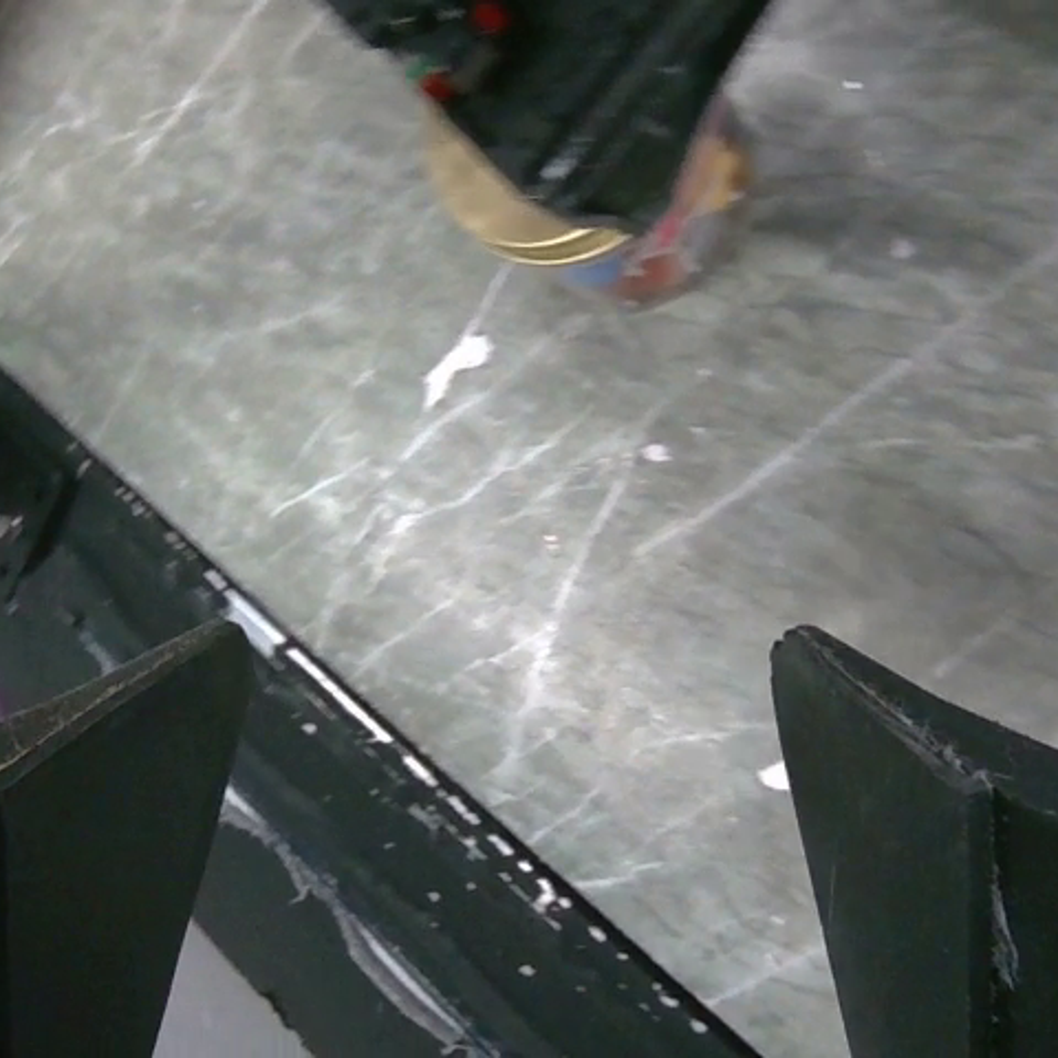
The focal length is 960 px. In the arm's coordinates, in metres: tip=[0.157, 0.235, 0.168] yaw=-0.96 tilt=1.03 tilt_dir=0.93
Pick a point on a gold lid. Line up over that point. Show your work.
Gold lid: pixel (479, 214)
Where the gripper would land: (770, 624)
Gap right in the picture: about -0.059 m
Gap up in the picture: about 0.112 m
Picture right, in the arm's axes = (cos(yaw), sin(yaw)) = (cos(-0.96), sin(-0.96)) = (0.574, -0.819)
Picture up, in the arm's axes = (-sin(yaw), cos(yaw)) = (0.819, 0.574)
Move = gap right * picture right + gap up * picture up = -0.059 * (0.574, -0.819) + 0.112 * (0.819, 0.574) = (0.058, 0.113) m
New position = tip + move = (0.157, 0.235) + (0.058, 0.113) = (0.215, 0.348) m
Distance to move = sqrt(0.058^2 + 0.113^2) = 0.127 m
Lined up already (within 0.02 m)? 0.127 >= 0.02, so no
